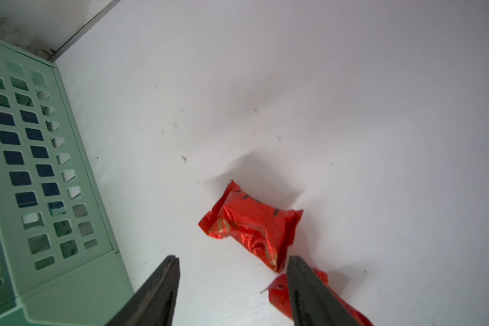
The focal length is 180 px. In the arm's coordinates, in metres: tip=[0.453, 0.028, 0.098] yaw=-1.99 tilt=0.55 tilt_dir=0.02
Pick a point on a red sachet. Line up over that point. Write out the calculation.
Red sachet: pixel (261, 226)
Going straight down, the gripper lands at: (245, 232)
Offset right in the image ≈ 0.013 m
Offset up in the image ≈ 0.007 m
Image right, in the arm's axes = (cos(yaw), sin(yaw)) = (cos(-1.99), sin(-1.99)) = (-0.407, -0.913)
Image up, in the arm's axes = (-sin(yaw), cos(yaw)) = (0.913, -0.407)
Move = offset right × image right + offset up × image up = 0.013 × (-0.407, -0.913) + 0.007 × (0.913, -0.407) = (0.001, -0.015) m
New position = tip + move = (0.453, 0.028) + (0.001, -0.015) = (0.454, 0.013) m
Distance to move = √(0.001² + (-0.015)²) = 0.015 m
Lined up to begin with (within 0.02 m)? 0.015 < 0.02, so yes
